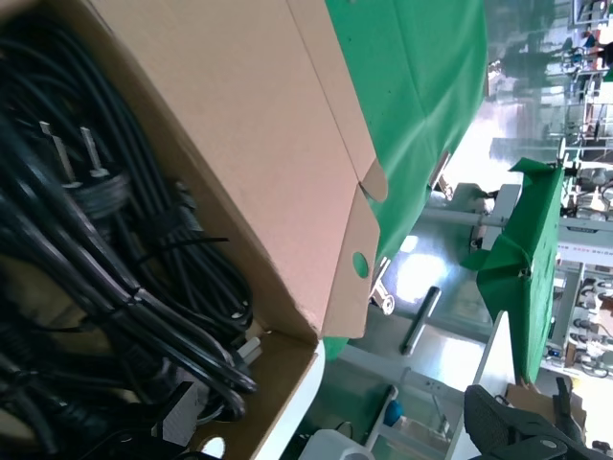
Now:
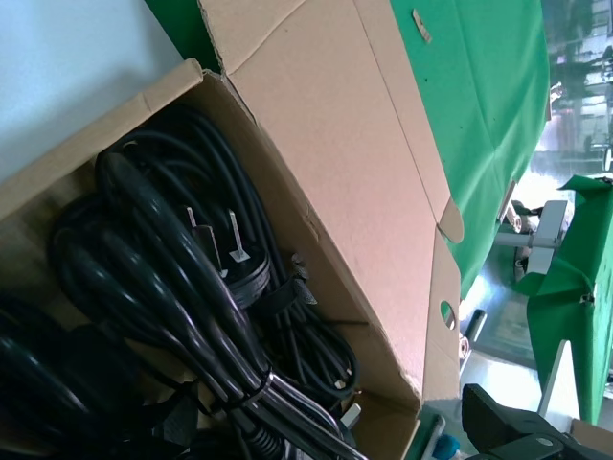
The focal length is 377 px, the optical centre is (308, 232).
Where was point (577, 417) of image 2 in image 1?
[512, 382]
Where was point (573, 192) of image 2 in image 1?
[521, 174]
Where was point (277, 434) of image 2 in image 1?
[154, 351]
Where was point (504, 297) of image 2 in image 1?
[459, 276]
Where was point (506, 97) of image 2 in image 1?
[440, 67]
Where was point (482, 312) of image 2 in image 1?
[437, 289]
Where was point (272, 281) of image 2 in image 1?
[152, 204]
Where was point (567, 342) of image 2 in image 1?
[504, 313]
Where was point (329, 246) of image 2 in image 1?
[210, 174]
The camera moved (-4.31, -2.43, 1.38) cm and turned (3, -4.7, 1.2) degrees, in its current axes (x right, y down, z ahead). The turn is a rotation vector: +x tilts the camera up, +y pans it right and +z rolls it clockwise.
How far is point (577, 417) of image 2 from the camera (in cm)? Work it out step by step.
In image 1: (512, 382)
Lens distortion: small
With the camera's turn undone = (512, 382) rotated by (-3, 4.7, -1.2) degrees = (563, 409)
Shift in x = 563 - 577 = -14 px
Pixels from centre = 563 - 308 = 255 px
Depth = (focal length × move right - pixels from centre × move ahead) / shift = (377 × (-4.31) - 255 × 1.38) / (-14) = (-1624.87 - 351.9) / (-14) = -1976.77 / (-14) = 141.2 cm
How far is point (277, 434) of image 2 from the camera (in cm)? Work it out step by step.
In image 1: (154, 351)
Lens distortion: small
With the camera's turn undone = (154, 351) rotated by (-3, 4.7, -1.2) degrees = (189, 372)
Shift in x = 189 - 277 = -88 px
Pixels from centre = 189 - 308 = -119 px
Depth = (focal length × move right - pixels from centre × move ahead) / shift = (377 × (-4.31) - (-119) × 1.38) / (-88) = (-1624.87 - (-164.22)) / (-88) = -1460.65 / (-88) = 16.6 cm
